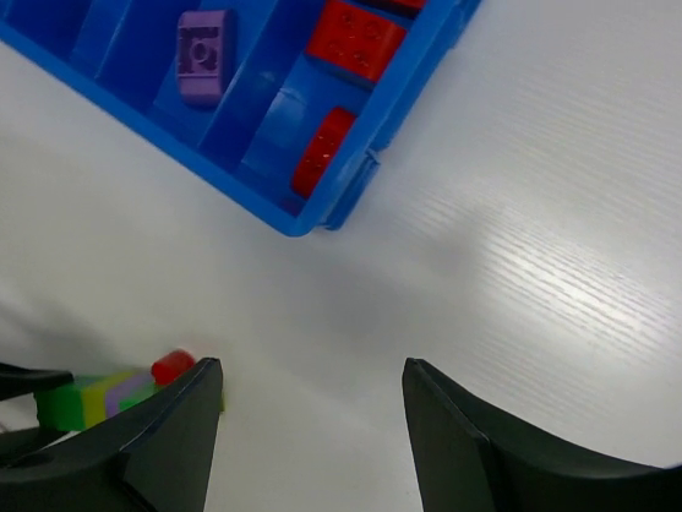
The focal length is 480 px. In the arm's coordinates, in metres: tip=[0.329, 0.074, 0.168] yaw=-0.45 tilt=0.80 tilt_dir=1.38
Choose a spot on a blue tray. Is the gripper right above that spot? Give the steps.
Blue tray: pixel (110, 48)
Going straight down, the gripper lands at: (385, 308)
Gap right in the picture ≈ -0.158 m
Gap up in the picture ≈ 0.162 m
Picture right, in the arm's axes = (cos(yaw), sin(yaw)) = (cos(-0.45), sin(-0.45)) = (0.900, -0.435)
Picture up, in the arm's axes = (-sin(yaw), cos(yaw)) = (0.435, 0.900)
Move = gap right · picture right + gap up · picture up = -0.158 · (0.900, -0.435) + 0.162 · (0.435, 0.900) = (-0.072, 0.215) m
Goal = tip + move = (0.329, 0.074) + (-0.072, 0.215) = (0.257, 0.289) m
Distance to move = √((-0.072)² + 0.215²) = 0.227 m
Lined up (within 0.02 m)? 0.227 ≥ 0.02, so no
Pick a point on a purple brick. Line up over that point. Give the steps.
Purple brick: pixel (206, 31)
Going straight down, the gripper lands at: (385, 308)
Gap right in the picture ≈ -0.112 m
Gap up in the picture ≈ 0.182 m
Picture right, in the arm's axes = (cos(yaw), sin(yaw)) = (cos(-0.45), sin(-0.45)) = (0.900, -0.435)
Picture up, in the arm's axes = (-sin(yaw), cos(yaw)) = (0.435, 0.900)
Move = gap right · picture right + gap up · picture up = -0.112 · (0.900, -0.435) + 0.182 · (0.435, 0.900) = (-0.022, 0.213) m
Goal = tip + move = (0.329, 0.074) + (-0.022, 0.213) = (0.307, 0.287) m
Distance to move = √((-0.022)² + 0.213²) = 0.214 m
Lined up before the move (within 0.02 m)? 0.214 ≥ 0.02, so no
